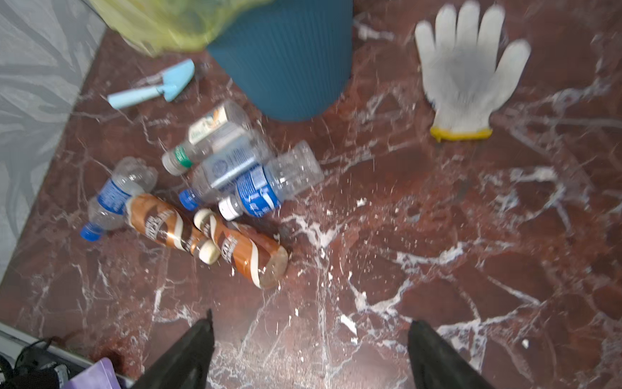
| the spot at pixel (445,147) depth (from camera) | 35.3 cm |
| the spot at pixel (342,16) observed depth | 29.1 cm |
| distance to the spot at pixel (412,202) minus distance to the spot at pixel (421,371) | 26.1 cm |
